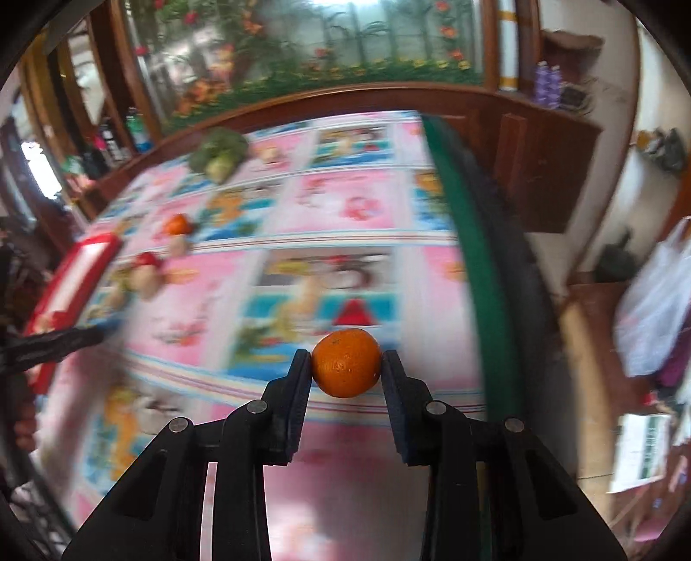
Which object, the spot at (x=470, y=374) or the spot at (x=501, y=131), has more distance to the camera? the spot at (x=501, y=131)
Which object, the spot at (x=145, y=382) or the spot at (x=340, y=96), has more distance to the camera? the spot at (x=340, y=96)
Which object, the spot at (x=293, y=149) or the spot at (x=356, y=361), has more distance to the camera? the spot at (x=293, y=149)
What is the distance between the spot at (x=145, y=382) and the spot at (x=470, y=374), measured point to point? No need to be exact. about 25 cm
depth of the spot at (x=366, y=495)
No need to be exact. about 11 cm
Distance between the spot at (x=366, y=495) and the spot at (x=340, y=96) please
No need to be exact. about 126 cm
